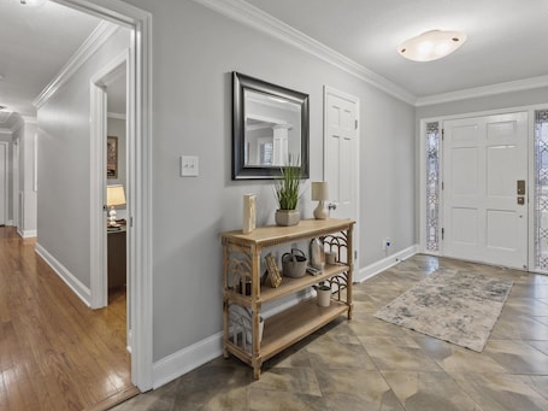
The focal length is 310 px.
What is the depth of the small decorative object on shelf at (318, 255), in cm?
243.2
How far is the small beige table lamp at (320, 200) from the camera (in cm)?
256.2
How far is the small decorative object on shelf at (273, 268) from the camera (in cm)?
207.4
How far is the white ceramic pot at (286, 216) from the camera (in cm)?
232.4
